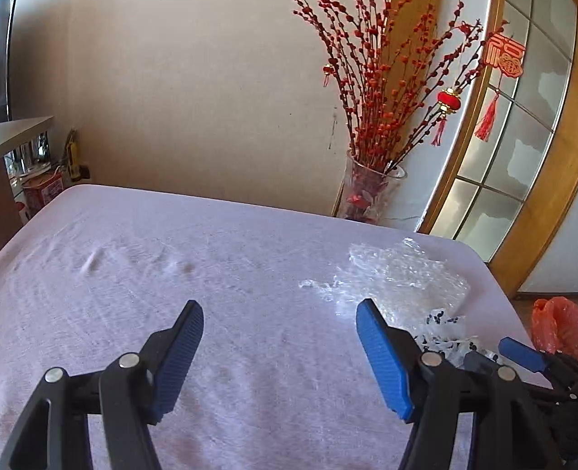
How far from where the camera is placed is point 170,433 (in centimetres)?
13.4

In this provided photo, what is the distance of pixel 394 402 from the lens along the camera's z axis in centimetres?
6.9

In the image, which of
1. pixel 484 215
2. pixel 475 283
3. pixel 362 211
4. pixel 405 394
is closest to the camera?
pixel 405 394

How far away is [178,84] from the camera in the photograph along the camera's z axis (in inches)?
28.08

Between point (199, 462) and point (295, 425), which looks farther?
point (295, 425)

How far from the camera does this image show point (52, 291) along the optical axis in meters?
0.192

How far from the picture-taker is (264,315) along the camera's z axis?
23.6cm

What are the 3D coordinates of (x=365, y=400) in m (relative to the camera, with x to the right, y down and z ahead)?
(0.060, 0.127, 0.182)

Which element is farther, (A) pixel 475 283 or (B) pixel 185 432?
(A) pixel 475 283

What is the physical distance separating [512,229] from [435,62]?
1314 millimetres

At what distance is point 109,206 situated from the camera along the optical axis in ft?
1.044

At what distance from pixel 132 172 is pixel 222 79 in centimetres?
46.1

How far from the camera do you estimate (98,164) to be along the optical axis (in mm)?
845

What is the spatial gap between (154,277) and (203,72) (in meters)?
0.703

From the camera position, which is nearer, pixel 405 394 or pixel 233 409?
pixel 405 394

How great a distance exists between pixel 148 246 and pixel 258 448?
0.745ft

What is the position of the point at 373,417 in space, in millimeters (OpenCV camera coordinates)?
(65, 137, 170)

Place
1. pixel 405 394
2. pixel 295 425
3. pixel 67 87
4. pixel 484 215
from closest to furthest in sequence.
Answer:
pixel 405 394 → pixel 295 425 → pixel 67 87 → pixel 484 215

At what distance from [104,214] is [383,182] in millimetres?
480

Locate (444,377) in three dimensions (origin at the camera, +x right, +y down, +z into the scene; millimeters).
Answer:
(46, 42, 65)

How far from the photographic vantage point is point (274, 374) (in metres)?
0.190

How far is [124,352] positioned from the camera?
0.566ft

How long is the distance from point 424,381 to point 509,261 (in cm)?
190.1
